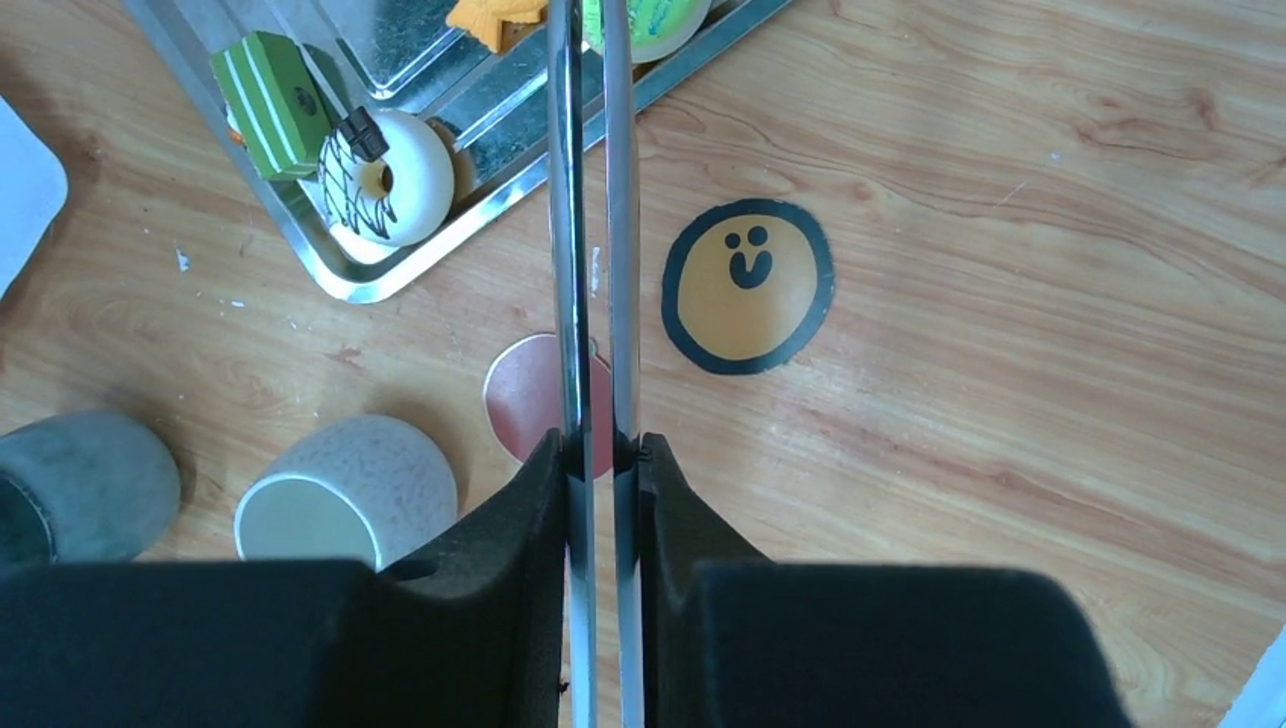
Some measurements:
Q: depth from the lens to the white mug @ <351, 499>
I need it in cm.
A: roughly 29.7 centimetres
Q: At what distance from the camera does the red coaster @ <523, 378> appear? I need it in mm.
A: roughly 361 millimetres
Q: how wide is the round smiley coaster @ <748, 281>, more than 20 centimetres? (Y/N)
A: N
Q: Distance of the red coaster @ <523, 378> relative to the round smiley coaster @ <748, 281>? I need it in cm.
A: roughly 13.2 centimetres
